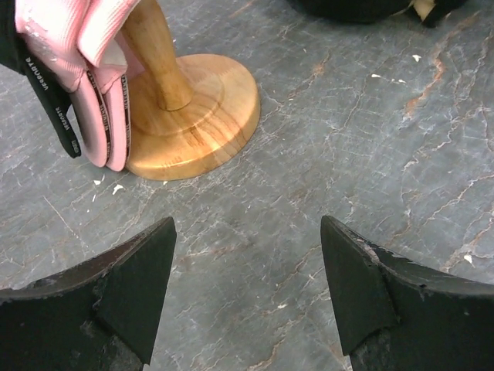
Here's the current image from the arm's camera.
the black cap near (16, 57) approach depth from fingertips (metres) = 0.071
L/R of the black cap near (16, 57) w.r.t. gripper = left
